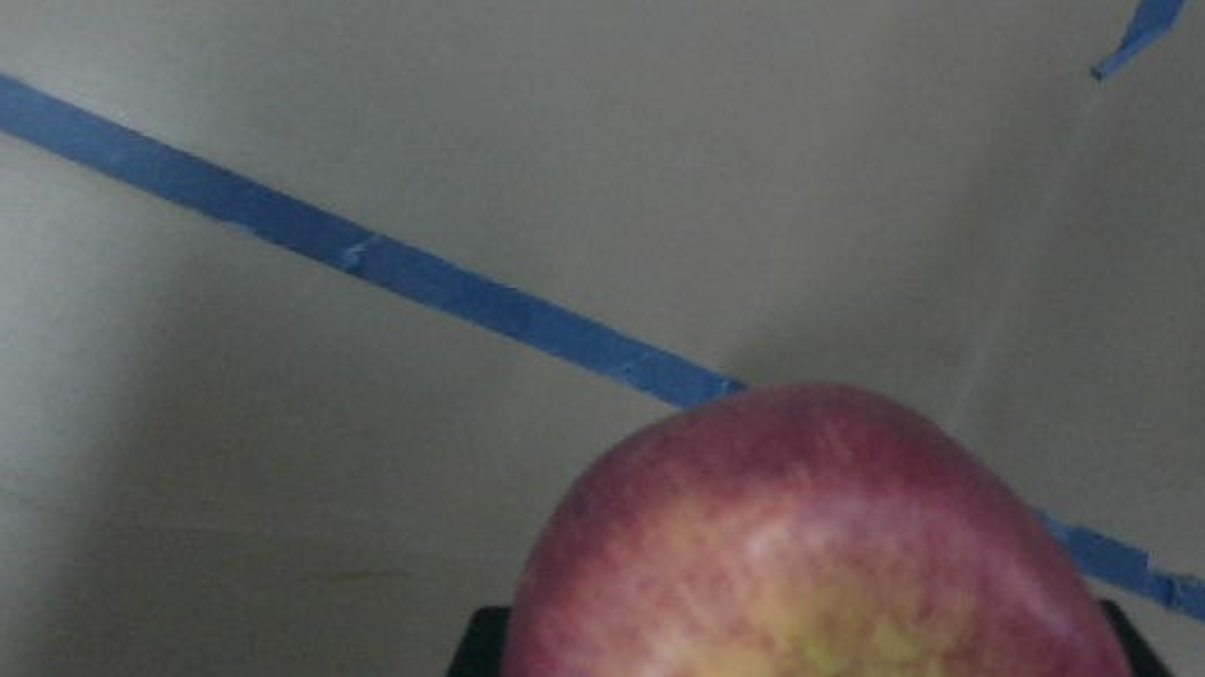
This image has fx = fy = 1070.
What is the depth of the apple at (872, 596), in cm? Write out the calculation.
Real size ≈ 7.3 cm
Edges: (514, 596), (1093, 596)
Size in the image = 1093 − 514 = 579 px
Depth = focal length × real size / size in the image = 1070 × 7.3 / 579 = 13.5 cm
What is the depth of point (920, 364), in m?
0.238
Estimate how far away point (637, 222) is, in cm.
22.6
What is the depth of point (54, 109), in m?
0.208
